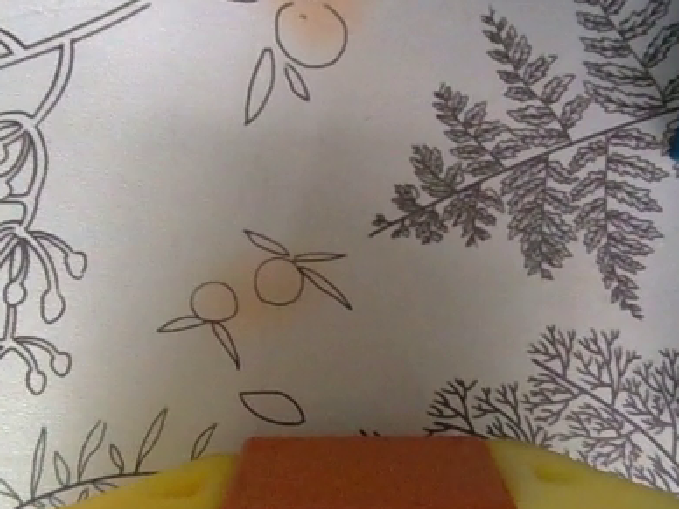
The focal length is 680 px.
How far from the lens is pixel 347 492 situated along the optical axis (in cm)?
7.8

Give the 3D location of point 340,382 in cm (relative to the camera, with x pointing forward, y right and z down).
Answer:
(9.6, 0.0, 1.8)

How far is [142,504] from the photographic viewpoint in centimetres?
7.6

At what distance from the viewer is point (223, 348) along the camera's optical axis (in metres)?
0.09

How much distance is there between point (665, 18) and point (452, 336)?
5.4 cm

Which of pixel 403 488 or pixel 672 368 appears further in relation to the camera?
pixel 672 368

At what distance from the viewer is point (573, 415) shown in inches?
3.89

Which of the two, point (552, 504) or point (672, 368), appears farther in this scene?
point (672, 368)

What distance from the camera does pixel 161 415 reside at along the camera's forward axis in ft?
0.31

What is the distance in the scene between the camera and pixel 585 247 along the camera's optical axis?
96 mm

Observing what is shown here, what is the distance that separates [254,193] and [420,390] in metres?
0.04

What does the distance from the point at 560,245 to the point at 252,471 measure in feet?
0.17

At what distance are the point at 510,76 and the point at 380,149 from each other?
2.1 centimetres

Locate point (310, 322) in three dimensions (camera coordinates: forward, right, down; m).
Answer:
(0.094, -0.004, 0.009)

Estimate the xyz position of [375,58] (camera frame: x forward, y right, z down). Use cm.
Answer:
(9.1, 0.5, -2.6)

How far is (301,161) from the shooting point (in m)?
0.09

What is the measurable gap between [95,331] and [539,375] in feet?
0.20

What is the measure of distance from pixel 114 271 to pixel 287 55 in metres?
0.04

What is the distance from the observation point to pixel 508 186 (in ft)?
0.31

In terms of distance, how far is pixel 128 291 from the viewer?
0.09 meters

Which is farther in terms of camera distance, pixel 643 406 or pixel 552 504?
pixel 643 406
